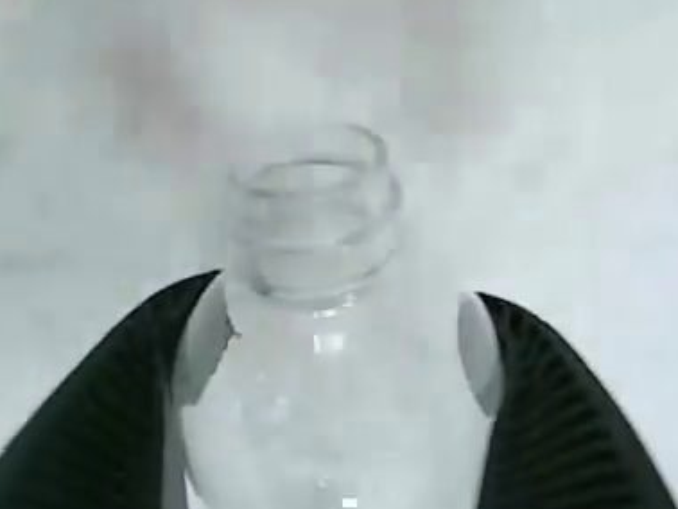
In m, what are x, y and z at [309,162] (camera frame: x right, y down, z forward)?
(-0.005, -0.017, 0.147)

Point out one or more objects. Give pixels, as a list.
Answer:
- clear bottle (305,221)

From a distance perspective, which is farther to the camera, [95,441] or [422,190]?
[422,190]

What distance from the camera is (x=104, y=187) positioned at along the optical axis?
0.15 m

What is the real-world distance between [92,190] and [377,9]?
0.202ft

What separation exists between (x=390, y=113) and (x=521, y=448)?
2.66 inches

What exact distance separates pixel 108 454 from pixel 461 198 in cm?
8.0

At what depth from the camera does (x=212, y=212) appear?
152 millimetres

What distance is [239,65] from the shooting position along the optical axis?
139 mm

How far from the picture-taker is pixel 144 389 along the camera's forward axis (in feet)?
0.35

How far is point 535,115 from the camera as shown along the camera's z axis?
0.14m

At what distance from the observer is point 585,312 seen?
0.518ft

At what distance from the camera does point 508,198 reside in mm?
147

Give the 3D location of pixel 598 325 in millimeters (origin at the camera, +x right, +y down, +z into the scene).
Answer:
(51, 14, 159)

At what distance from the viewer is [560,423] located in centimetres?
9.9

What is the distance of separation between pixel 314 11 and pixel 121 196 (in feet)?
0.16

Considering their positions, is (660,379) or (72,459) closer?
(72,459)
